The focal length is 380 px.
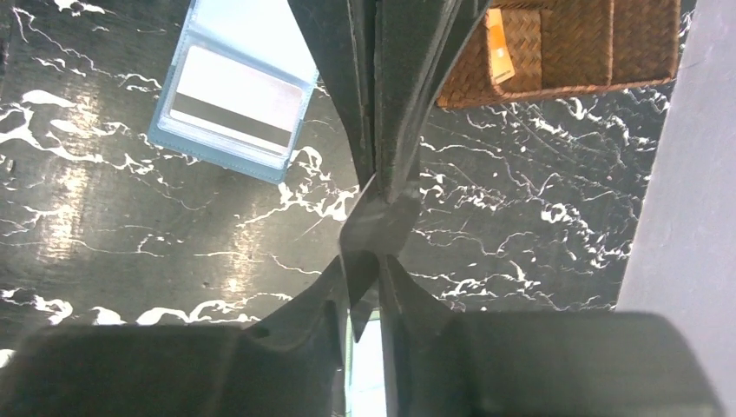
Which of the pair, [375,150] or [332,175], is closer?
[375,150]

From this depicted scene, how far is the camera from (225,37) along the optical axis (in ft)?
0.895

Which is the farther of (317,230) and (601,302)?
(601,302)

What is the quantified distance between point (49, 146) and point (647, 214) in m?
0.684

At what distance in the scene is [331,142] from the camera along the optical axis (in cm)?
33.1

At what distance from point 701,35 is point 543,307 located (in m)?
0.438

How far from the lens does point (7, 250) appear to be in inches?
9.74

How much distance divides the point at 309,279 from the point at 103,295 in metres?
0.245

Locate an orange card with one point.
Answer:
(497, 39)

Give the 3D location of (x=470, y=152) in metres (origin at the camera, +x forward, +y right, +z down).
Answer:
(0.396, 0.107, -0.063)

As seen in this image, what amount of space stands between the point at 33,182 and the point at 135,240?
71 mm

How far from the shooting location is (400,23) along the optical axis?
104mm

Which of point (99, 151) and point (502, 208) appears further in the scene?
point (502, 208)

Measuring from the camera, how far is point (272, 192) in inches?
12.42

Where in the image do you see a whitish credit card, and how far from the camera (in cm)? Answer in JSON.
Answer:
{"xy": [239, 91], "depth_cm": 28.1}

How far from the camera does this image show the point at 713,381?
1.19 inches

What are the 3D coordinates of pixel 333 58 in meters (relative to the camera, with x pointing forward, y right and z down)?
(0.118, -0.011, -0.048)

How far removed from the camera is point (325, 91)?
32.2 centimetres

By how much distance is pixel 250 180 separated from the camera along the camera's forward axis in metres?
0.306
